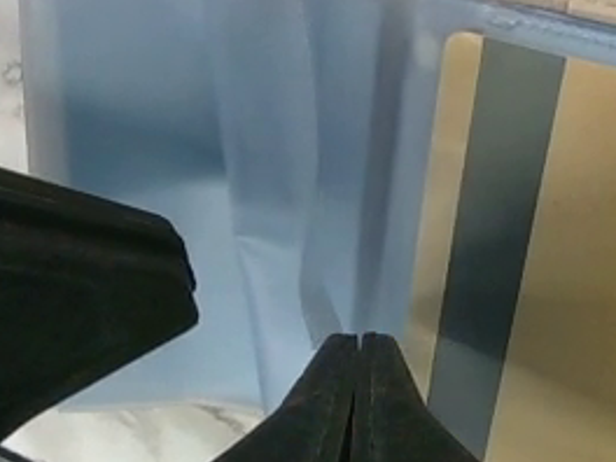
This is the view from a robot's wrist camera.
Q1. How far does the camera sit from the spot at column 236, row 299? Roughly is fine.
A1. 18 cm.

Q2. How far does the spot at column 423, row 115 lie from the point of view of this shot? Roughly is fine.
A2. 15 cm.

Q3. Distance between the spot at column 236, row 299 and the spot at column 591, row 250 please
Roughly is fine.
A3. 7 cm.

